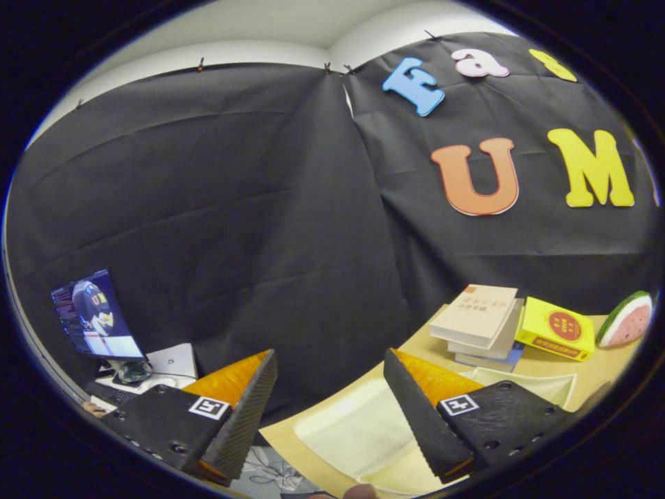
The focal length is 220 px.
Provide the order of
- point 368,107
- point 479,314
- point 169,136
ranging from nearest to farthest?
point 479,314 → point 169,136 → point 368,107

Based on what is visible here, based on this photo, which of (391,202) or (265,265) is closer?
(265,265)

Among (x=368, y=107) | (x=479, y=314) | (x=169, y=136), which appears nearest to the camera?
(x=479, y=314)

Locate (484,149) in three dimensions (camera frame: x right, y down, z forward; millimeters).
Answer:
(546, -420, 582)

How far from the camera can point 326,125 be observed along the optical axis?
0.823 meters

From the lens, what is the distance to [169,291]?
619 millimetres

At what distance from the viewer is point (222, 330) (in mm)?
699

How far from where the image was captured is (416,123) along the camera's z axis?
0.748 metres

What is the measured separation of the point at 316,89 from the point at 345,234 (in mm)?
833

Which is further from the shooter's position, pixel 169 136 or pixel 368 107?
pixel 368 107

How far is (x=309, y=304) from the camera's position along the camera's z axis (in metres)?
0.824

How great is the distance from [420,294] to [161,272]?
3.525 feet

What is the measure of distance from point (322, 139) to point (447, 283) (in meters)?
0.872

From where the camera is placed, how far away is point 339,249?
0.864 metres

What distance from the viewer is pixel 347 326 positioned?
0.886 meters

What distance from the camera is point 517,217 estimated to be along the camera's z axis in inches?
22.13

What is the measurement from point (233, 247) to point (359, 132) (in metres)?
0.798

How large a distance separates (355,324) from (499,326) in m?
0.627

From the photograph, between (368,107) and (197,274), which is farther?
(368,107)

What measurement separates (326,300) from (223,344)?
0.458 meters

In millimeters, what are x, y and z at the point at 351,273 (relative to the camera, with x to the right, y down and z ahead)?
(76, 109, 885)

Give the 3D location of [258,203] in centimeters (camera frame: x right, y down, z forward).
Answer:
(-26.1, -18.5, 73.7)

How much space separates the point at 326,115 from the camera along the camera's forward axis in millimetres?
821
